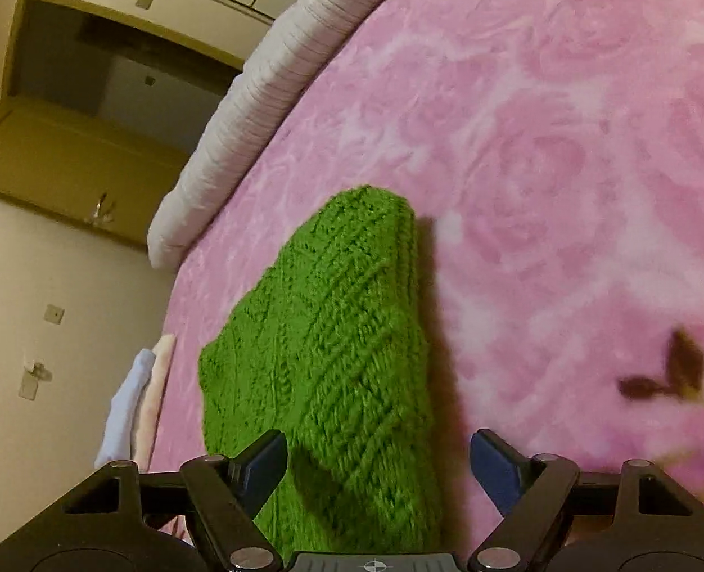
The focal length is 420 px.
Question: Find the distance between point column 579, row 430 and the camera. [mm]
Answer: around 116 mm

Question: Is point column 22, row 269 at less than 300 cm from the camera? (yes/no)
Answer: yes

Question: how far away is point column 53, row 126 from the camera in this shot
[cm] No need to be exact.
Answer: around 178 cm

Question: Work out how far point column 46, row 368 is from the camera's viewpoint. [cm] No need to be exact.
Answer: around 150 cm

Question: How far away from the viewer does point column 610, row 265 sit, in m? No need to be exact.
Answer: around 0.13 m

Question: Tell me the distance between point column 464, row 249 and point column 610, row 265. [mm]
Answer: around 85 mm

